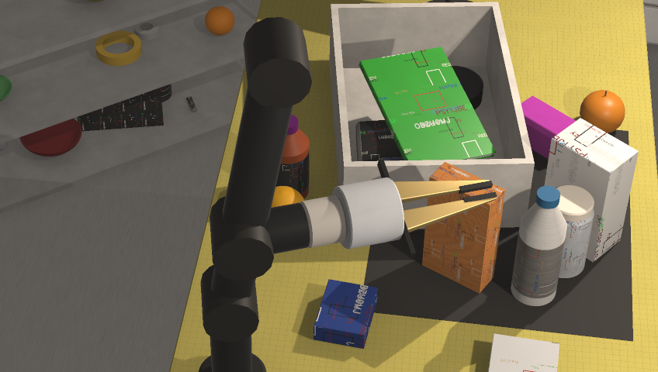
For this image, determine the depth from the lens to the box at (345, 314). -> Looks like 6.4 feet.
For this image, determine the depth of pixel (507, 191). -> Looks like 6.8 feet.
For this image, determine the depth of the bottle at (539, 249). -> Looks like 6.3 feet.
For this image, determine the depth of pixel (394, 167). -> Looks like 6.6 feet.
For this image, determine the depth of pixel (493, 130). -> Looks like 7.4 feet.
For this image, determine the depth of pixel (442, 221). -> Looks like 6.5 feet.
